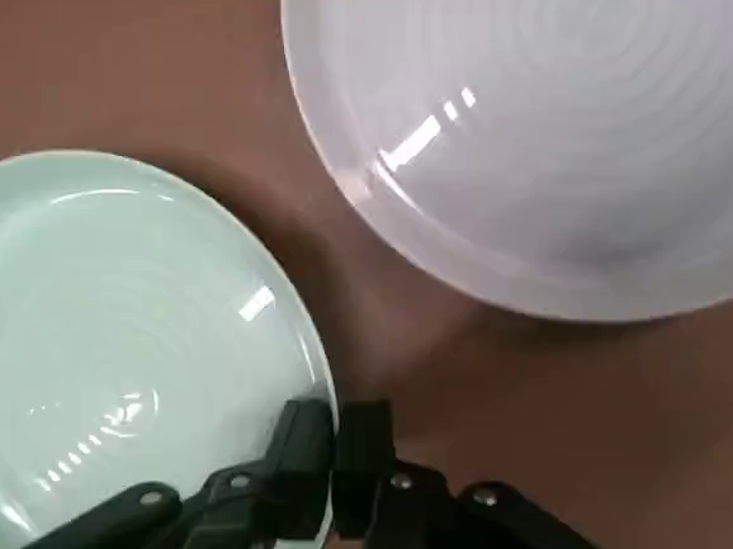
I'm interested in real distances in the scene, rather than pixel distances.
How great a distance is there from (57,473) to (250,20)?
19.0 cm

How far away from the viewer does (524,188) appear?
0.514 feet

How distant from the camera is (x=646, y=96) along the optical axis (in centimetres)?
14.8

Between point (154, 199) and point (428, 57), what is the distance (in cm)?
10.4

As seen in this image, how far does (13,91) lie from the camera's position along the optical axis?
7.25 inches

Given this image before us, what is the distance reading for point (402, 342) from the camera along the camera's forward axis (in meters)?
0.17

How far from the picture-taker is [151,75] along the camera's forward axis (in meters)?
0.17

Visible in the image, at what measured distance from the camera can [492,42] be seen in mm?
153

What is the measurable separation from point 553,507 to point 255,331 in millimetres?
122

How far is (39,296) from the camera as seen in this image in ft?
0.62

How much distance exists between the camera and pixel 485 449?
0.17 metres

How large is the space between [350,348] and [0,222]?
0.14 meters

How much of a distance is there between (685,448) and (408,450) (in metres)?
0.09

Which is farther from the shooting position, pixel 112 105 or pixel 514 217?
pixel 112 105

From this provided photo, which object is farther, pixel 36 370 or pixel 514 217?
pixel 36 370

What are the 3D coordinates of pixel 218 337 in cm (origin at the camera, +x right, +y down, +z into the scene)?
(-5.3, 2.3, 17.6)

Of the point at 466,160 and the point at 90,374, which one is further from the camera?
the point at 90,374

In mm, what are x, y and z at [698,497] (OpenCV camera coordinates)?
(112, 75, 163)

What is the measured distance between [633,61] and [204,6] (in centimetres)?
14.1

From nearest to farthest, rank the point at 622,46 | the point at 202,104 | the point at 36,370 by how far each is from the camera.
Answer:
the point at 622,46, the point at 202,104, the point at 36,370

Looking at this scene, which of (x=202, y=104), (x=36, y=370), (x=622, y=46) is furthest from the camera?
(x=36, y=370)

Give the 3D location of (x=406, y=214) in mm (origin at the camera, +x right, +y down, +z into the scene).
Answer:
(13, -19, 159)

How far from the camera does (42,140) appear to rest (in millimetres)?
185
